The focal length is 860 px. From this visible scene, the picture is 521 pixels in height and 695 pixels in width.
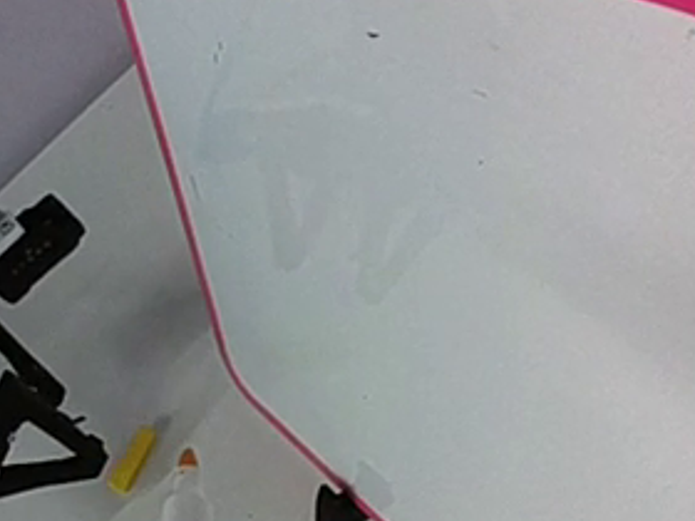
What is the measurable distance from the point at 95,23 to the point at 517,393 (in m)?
0.66

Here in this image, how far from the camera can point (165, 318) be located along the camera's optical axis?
55.3 centimetres

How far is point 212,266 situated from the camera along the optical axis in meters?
0.41

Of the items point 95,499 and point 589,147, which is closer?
point 589,147

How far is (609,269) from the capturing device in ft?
0.63

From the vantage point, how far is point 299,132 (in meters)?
0.28

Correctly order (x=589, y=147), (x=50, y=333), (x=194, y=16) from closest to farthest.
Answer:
(x=589, y=147) → (x=194, y=16) → (x=50, y=333)

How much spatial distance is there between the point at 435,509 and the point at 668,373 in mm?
166

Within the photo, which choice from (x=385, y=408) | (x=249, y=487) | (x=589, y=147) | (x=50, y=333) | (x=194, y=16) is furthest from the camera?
(x=50, y=333)

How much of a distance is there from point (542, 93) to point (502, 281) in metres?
0.06

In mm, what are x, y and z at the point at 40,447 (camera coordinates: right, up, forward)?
(-176, -109, 463)

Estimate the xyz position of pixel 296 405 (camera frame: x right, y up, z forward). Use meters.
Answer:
(-0.024, -0.070, 0.409)

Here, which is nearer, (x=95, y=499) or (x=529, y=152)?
(x=529, y=152)

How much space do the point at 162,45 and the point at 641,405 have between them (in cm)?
22.4

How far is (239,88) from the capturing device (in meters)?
0.29

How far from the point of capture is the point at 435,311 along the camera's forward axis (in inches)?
10.32

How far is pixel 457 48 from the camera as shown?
19.6 cm

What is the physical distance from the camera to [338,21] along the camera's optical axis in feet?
0.75

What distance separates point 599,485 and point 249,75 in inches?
6.73

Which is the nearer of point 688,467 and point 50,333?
point 688,467

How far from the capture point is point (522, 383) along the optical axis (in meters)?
0.24

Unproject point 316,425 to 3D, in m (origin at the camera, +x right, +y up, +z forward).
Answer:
(-0.014, -0.078, 0.401)

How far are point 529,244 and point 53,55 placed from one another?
2.165 ft
